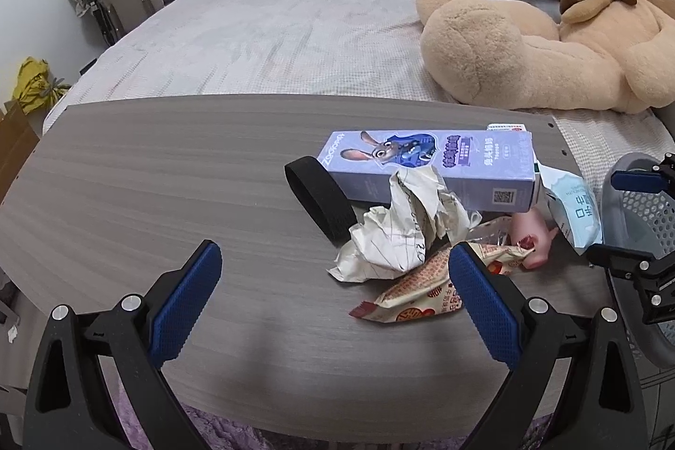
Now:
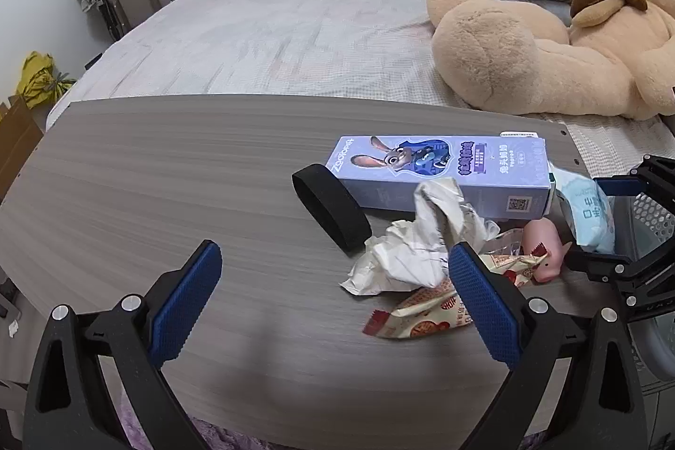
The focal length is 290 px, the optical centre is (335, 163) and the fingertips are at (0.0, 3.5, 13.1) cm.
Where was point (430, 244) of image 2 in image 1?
[406, 230]
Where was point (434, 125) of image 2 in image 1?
[421, 119]
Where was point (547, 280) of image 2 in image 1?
[535, 266]
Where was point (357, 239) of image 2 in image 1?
[343, 228]
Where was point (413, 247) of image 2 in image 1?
[388, 232]
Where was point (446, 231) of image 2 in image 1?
[425, 218]
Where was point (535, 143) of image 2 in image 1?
[521, 136]
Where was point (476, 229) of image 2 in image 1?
[459, 217]
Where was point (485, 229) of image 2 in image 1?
[468, 217]
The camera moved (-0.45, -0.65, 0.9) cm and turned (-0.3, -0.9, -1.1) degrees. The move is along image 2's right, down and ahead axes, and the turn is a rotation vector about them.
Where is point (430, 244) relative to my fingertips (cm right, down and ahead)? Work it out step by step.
Match in image 1: (406, 230)
Lens distortion: too large to triangulate
Depth ≈ 12.8 cm
Right of the camera ≈ 4.5 cm
Down from the camera ≈ 3.8 cm
Offset = (right, down, depth) - fingertips = (4.5, 3.8, 12.8) - (0.0, 3.5, 13.1) = (4.5, 0.3, -0.3) cm
Is that point where the fingertips would close? maybe
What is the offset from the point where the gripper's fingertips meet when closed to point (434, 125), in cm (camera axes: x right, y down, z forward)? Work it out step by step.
Match in image 1: (421, 119)
Lens distortion: small
Corrected for the turn = (421, 119) rotated by (0.3, 0.9, 1.1) degrees = (427, 119)
Shift in x = 427 - 434 = -7 px, too small to triangulate
Depth ≈ 27.3 cm
Right of the camera ≈ 9.7 cm
Down from the camera ≈ -3.8 cm
Offset = (right, down, depth) - fingertips = (9.7, -3.8, 27.3) - (0.0, 3.5, 13.1) = (9.7, -7.3, 14.2) cm
Is that point where the fingertips would close? no
